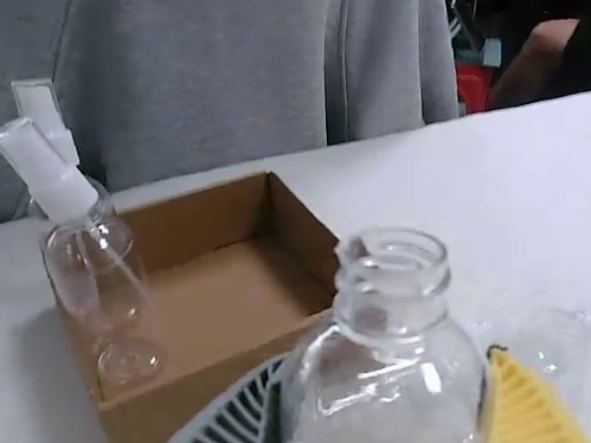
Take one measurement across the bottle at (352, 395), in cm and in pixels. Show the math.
Actual size: about 4.2 cm
Endpoints: (281, 394), (483, 399)
Size in pixels = sqrt((483 - 281)^2 + (399 - 394)^2) = 202 px
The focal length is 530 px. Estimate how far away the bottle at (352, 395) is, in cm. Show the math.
Depth = focal length * actual size / size in pixels = 530 * 4.2 / 202 = 11.0 cm
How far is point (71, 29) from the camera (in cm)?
35.9
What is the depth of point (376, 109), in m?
0.537
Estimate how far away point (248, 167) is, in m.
0.488
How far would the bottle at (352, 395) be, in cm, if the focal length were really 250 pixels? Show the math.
Depth = focal length * actual size / size in pixels = 250 * 4.2 / 202 = 5.2 cm
